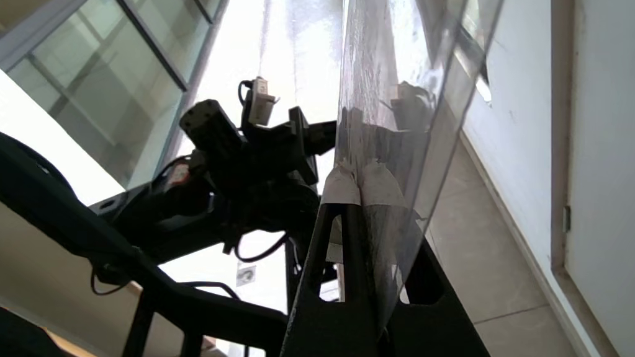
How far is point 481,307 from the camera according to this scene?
138.4 cm

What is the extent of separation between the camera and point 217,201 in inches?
18.31

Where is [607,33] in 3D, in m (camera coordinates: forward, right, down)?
(0.550, 0.406, -0.203)

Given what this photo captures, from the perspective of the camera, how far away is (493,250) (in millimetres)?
1513

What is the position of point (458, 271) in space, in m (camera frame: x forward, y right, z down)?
(1.514, 0.545, 0.357)

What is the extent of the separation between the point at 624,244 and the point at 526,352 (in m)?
0.698

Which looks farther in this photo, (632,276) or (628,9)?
(632,276)

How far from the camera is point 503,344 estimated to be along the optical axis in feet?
4.180

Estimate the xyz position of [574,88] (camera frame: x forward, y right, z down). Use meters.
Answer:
(0.697, 0.455, -0.160)

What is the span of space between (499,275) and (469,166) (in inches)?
24.03

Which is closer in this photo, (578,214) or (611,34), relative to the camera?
(611,34)

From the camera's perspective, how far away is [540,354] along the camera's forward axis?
1206mm

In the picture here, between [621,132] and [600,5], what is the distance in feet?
0.618

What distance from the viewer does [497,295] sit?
4.549 feet

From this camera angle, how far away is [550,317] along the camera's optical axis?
126.9 centimetres

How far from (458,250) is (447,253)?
0.151ft

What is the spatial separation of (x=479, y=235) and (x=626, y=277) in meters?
0.870

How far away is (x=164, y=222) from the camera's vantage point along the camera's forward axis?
1.576 feet

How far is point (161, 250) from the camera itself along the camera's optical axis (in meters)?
0.483

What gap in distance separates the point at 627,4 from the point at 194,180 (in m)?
0.573

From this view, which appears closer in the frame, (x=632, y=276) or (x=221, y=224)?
(x=221, y=224)
